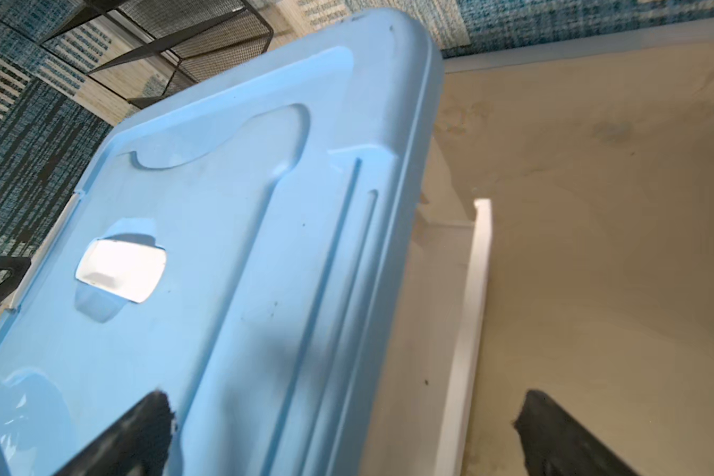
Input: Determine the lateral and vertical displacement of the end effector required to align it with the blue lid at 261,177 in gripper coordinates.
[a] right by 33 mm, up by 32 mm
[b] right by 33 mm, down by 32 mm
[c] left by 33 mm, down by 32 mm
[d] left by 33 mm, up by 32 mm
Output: d
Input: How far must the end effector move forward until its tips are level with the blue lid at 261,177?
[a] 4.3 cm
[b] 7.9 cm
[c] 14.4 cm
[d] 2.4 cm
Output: b
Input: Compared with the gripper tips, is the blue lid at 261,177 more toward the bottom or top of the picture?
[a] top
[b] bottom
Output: a
